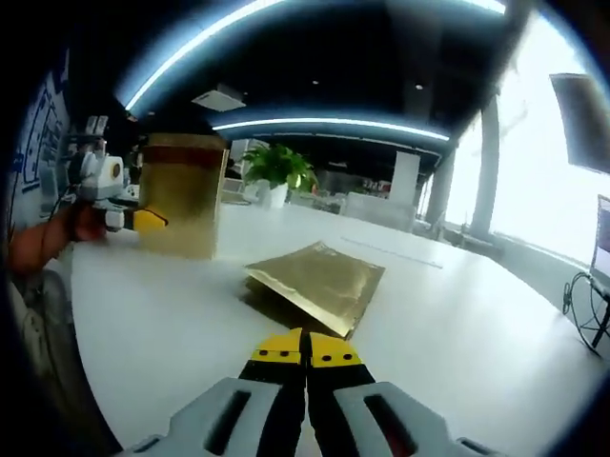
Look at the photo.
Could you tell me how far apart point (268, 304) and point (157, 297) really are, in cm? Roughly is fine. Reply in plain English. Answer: I get 11 cm.
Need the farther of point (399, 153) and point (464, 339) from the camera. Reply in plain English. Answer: Farther: point (399, 153)
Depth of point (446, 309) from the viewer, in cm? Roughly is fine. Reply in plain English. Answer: That's 22 cm.
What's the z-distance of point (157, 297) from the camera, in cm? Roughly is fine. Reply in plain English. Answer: Close to 14 cm.
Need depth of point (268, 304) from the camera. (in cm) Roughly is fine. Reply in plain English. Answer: Around 19 cm.
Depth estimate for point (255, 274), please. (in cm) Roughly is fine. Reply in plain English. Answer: Close to 19 cm.
